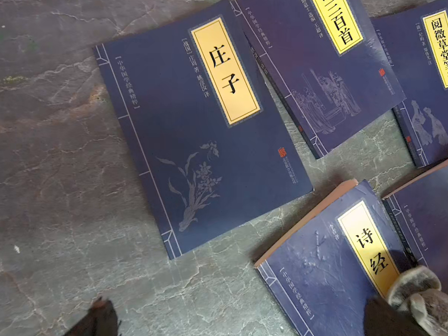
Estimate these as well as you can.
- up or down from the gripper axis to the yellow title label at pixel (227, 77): up
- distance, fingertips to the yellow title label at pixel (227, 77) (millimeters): 187
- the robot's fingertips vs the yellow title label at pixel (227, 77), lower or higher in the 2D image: lower
